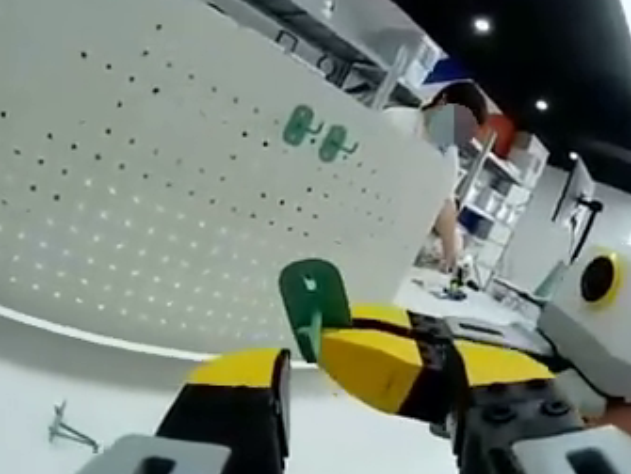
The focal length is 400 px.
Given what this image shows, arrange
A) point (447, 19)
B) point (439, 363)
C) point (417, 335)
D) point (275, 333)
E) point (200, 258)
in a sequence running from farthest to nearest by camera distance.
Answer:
1. point (447, 19)
2. point (275, 333)
3. point (200, 258)
4. point (417, 335)
5. point (439, 363)

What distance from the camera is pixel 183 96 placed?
340mm

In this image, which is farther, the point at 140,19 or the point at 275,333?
the point at 275,333

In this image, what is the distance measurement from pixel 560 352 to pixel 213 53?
35.7 cm

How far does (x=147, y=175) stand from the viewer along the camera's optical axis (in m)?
0.36

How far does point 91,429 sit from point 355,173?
1.342 ft

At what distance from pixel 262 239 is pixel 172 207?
0.376 ft

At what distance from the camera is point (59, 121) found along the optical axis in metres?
0.29

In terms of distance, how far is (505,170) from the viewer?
4.08m

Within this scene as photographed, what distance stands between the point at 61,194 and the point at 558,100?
16.250 ft

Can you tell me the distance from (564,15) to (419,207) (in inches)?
124.75

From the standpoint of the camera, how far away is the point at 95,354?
14.86 inches

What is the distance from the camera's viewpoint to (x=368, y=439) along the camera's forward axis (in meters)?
0.47

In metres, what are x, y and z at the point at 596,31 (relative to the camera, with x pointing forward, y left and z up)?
(2.378, -2.340, 1.635)

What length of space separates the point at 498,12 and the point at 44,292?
12.276ft

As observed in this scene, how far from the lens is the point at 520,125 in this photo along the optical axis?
4.95 metres

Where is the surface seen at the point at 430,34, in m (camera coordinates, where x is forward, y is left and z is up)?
(3.501, -1.138, 2.012)

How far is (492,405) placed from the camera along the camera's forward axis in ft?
0.26

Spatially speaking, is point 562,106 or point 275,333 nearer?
point 275,333

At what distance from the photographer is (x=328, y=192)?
0.47 metres

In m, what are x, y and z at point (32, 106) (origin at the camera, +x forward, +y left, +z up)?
(0.271, 0.252, 0.097)

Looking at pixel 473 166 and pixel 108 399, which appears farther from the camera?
pixel 473 166

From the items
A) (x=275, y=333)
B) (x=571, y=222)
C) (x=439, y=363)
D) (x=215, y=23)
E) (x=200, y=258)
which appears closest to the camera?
(x=439, y=363)
